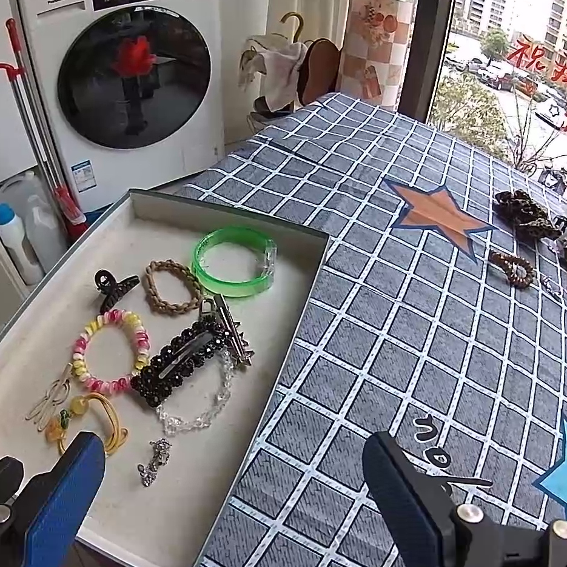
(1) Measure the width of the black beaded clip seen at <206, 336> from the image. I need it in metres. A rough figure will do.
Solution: Roughly 0.03 m
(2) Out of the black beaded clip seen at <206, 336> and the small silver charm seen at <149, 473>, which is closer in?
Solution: The small silver charm
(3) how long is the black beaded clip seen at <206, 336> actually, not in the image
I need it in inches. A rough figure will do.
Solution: Roughly 3 in
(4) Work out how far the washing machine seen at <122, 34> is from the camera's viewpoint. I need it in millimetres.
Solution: Roughly 767 mm
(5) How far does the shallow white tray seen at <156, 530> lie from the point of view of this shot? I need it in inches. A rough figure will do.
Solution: Roughly 8 in
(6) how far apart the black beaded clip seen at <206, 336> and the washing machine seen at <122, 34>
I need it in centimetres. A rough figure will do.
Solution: Roughly 104 cm
